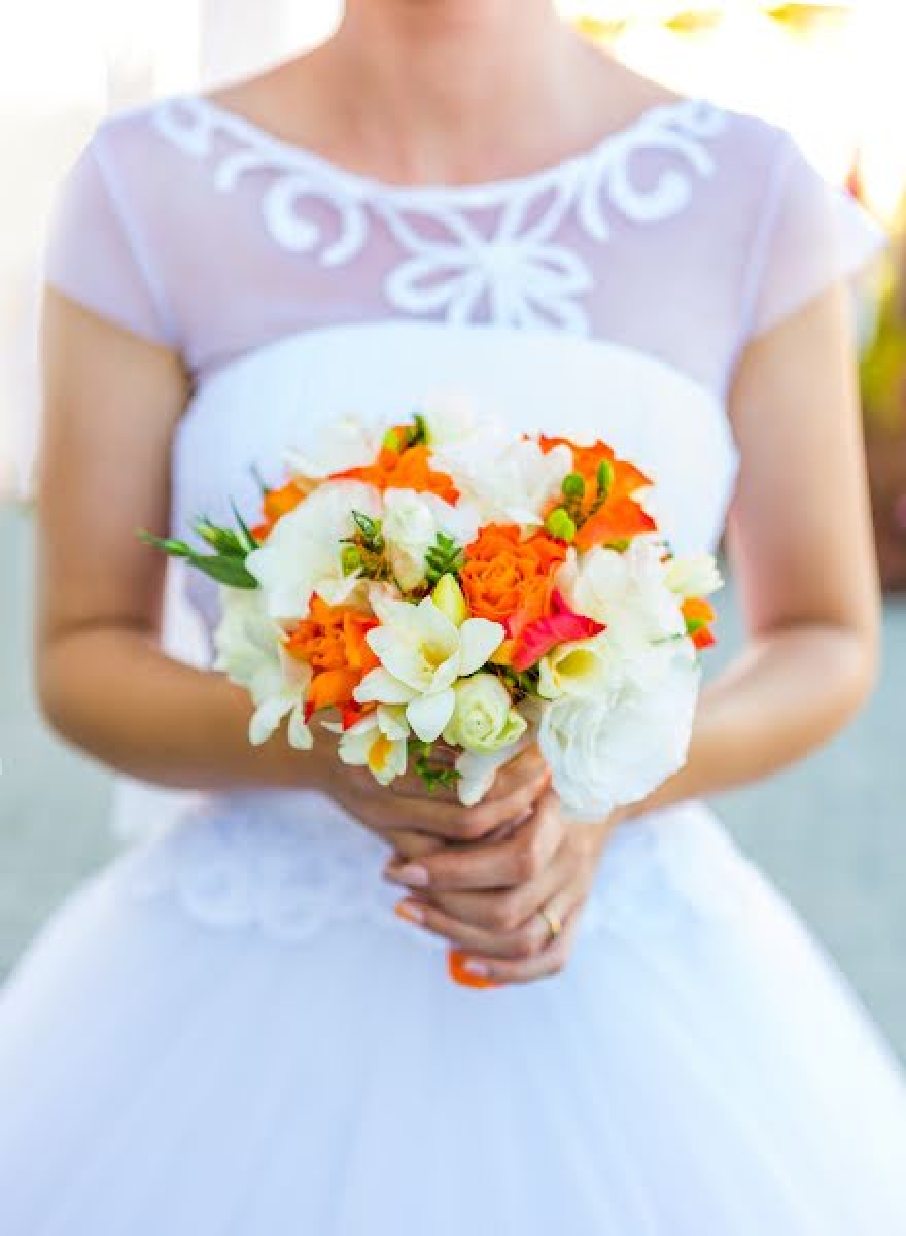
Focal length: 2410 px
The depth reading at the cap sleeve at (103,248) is 1.31 meters.
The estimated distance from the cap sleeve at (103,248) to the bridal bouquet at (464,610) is 0.41 meters.
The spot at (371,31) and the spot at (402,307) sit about 0.15 meters from each other.
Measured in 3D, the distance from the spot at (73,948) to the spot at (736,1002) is 0.35 meters.
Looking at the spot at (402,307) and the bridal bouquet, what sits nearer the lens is the bridal bouquet.
